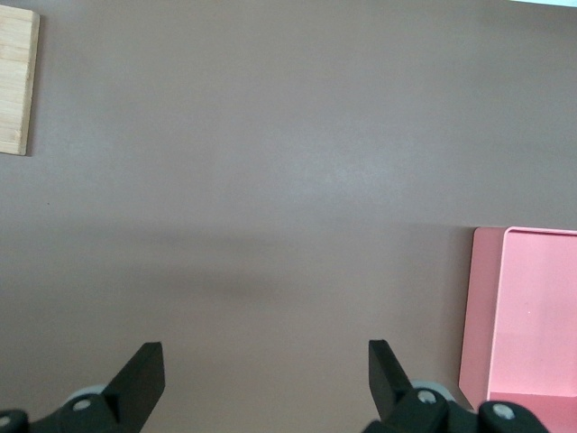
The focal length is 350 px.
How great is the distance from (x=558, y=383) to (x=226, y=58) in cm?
83.2

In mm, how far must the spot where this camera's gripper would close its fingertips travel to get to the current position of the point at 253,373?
513

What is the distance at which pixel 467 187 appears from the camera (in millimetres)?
614

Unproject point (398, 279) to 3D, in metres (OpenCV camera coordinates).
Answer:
(0.191, 0.109, 0.621)

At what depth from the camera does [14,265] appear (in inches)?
23.99

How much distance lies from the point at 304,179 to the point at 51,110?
45.3cm

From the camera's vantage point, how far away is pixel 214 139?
1.982ft

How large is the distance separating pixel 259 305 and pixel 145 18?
53.4 cm

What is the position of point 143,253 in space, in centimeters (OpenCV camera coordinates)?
(-25.9, 6.3, 61.3)

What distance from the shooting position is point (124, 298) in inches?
24.24

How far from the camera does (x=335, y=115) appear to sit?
60.5cm

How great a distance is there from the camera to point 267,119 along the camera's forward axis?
604 millimetres

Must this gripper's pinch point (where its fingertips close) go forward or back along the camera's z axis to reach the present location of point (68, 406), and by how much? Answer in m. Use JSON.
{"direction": "back", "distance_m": 0.061}

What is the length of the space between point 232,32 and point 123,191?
333 mm

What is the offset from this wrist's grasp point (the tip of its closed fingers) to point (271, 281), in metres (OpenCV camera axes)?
(-0.023, 0.053, 0.454)

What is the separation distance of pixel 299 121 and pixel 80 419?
56.0 cm

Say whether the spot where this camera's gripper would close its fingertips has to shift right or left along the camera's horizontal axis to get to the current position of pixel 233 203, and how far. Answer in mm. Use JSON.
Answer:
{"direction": "left", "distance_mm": 88}

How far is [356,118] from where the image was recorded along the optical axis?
0.605 meters

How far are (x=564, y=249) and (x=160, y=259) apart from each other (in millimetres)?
721

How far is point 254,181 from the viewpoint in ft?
1.998

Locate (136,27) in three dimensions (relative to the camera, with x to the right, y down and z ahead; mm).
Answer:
(-264, -327, 593)

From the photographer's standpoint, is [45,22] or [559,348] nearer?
[45,22]

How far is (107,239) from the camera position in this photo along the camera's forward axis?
611 mm
